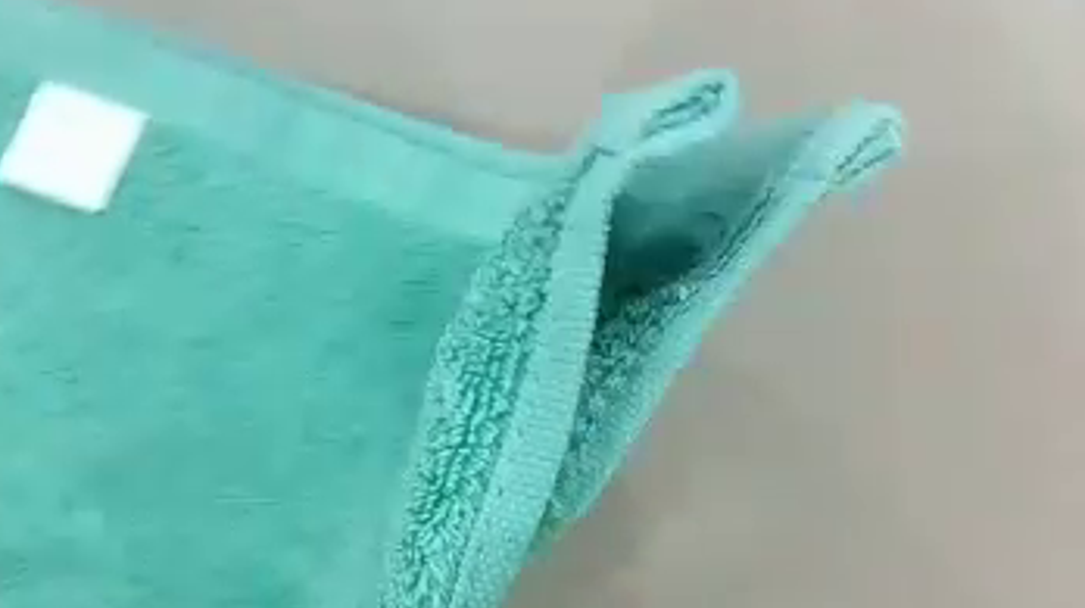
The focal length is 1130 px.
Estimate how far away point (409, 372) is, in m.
0.297
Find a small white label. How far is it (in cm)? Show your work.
Pixel: (67, 141)
Opposite edges: (50, 202), (90, 93)
Span in pixels = √((90 - 50)² + (202 - 93)²) = 116 px
Real span ≈ 3.2 cm
Depth = focal length × real span / span in pixels = 1130 × 3.2 / 116 = 31.2 cm
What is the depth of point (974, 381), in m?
0.307
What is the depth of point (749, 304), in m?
0.306
